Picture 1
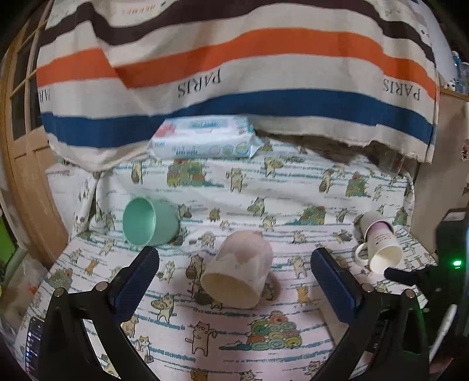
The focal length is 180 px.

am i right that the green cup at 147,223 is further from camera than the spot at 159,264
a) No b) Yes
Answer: b
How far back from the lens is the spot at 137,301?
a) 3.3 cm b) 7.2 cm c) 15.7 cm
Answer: b
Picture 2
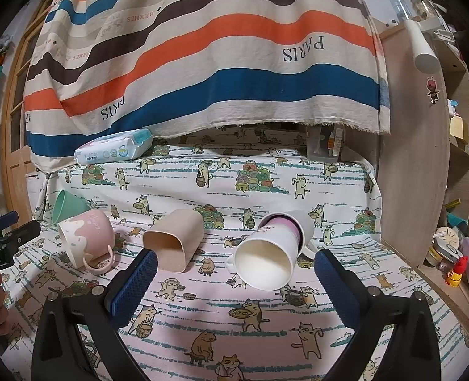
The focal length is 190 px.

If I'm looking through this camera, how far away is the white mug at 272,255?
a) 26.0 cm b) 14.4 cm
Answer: a
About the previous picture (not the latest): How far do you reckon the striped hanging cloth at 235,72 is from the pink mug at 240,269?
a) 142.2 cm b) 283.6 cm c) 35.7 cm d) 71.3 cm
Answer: c
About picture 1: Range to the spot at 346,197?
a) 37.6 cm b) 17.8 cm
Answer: a
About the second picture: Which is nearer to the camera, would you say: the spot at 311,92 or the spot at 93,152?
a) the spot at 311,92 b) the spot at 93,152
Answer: a
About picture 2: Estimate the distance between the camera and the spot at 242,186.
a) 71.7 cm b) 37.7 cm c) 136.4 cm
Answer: b
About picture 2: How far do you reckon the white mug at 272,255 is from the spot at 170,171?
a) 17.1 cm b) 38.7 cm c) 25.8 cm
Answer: c
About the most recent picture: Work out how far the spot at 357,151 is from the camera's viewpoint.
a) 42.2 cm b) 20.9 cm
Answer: a
